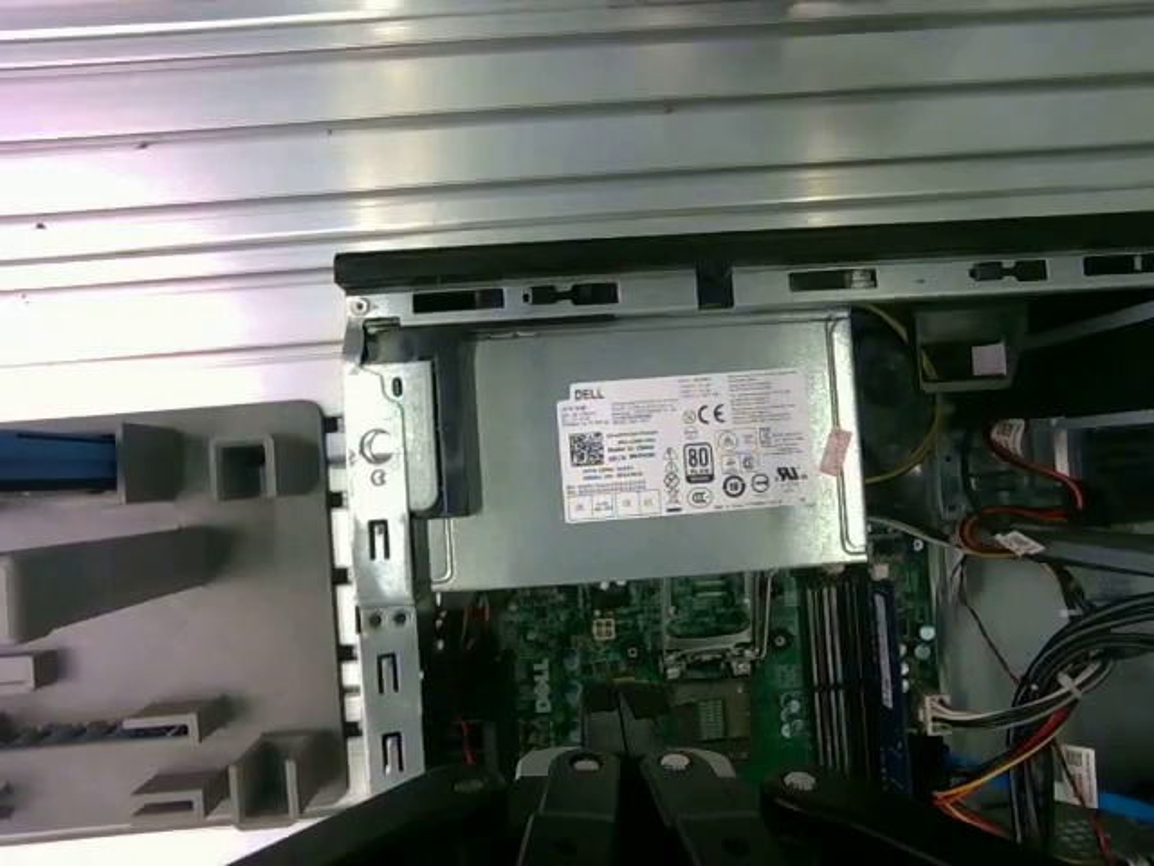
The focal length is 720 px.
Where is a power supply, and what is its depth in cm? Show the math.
Position in the image: (651, 450)
Endpoints: (476, 459), (843, 435)
Span in pixels = sqrt((843 - 476)^2 + (459 - 435)^2) = 368 px
Physical span ≈ 11.3 cm
Depth = focal length * physical span / span in pixels = 720 * 11.3 / 368 = 22.1 cm
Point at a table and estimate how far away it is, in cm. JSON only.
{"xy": [541, 107], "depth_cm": 38.6}
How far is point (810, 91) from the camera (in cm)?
39.0
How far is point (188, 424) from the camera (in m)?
0.368
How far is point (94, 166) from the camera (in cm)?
37.9
